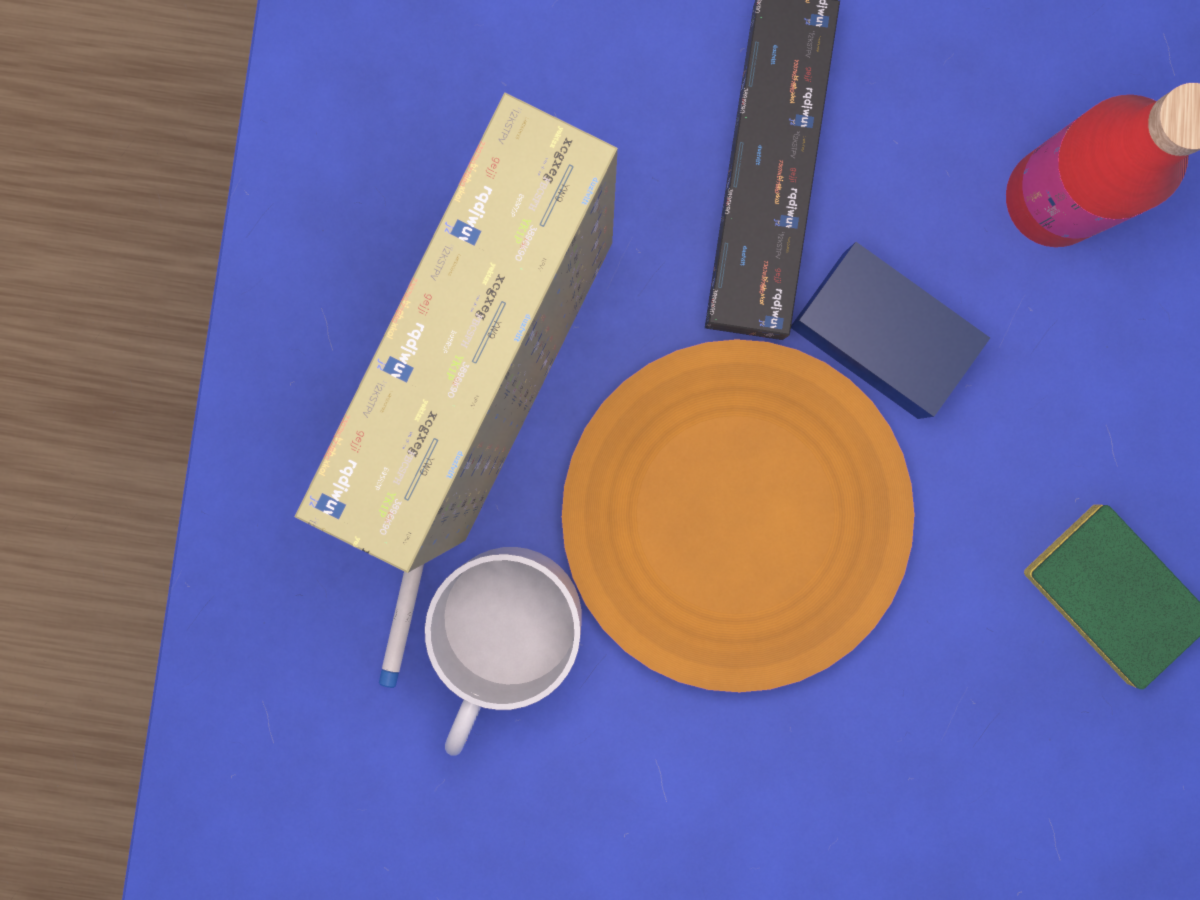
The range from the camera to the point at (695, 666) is 98.1 cm.
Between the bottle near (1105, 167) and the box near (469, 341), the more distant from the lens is the bottle.
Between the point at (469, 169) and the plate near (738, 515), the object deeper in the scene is the plate near (738, 515).
